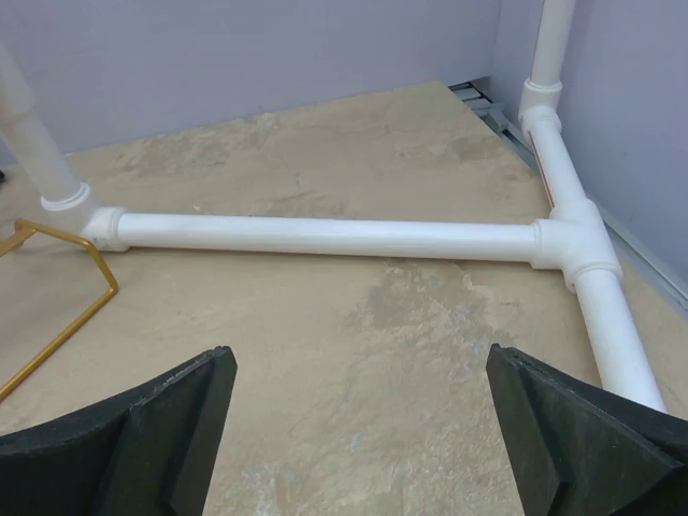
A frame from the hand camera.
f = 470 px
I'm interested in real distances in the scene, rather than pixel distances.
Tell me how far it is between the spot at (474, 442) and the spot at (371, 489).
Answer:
They're about 2.3 inches apart.
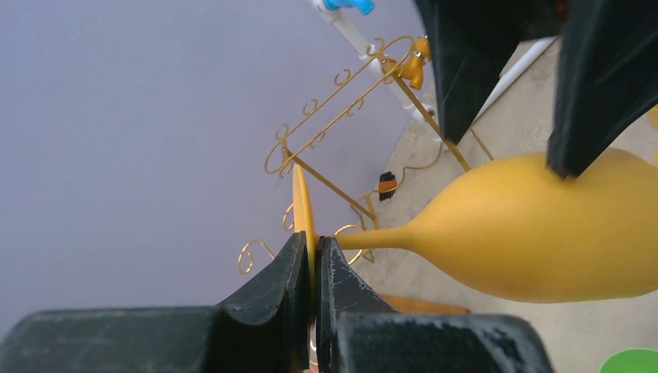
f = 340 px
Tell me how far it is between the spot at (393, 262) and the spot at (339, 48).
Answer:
They're about 19.7 inches apart.
